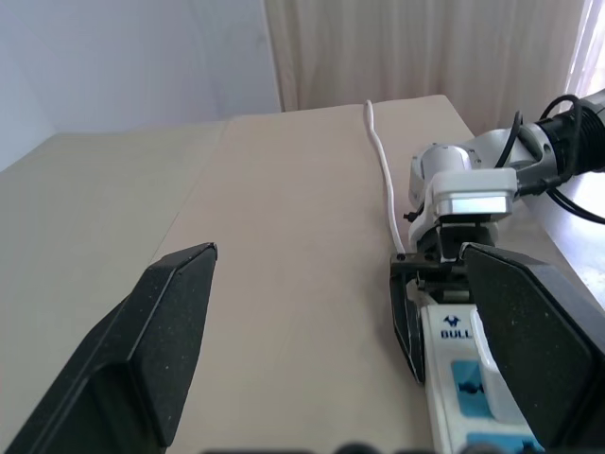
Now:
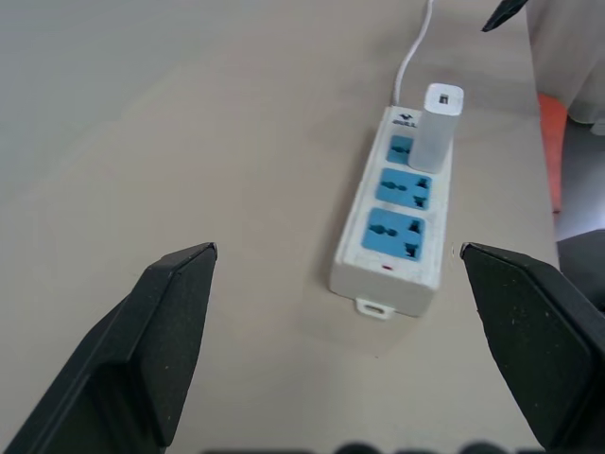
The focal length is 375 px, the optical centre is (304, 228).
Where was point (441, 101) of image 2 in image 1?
hidden
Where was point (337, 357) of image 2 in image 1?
out of view
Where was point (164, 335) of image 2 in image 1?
on the gripper
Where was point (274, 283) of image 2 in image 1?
out of view
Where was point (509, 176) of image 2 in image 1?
hidden
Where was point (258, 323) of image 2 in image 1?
out of view
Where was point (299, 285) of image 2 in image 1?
out of view
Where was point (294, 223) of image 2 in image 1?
out of view
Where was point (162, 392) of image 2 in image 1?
on the gripper
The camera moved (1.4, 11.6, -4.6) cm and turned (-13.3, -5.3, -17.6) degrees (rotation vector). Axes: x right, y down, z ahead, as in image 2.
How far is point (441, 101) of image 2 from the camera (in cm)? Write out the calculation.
In image 1: hidden, so can't triangulate
Depth by eye ≈ 22.6 cm
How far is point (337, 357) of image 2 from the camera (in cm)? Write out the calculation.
In image 1: out of view, so can't triangulate
Depth by eye ≈ 20.1 cm
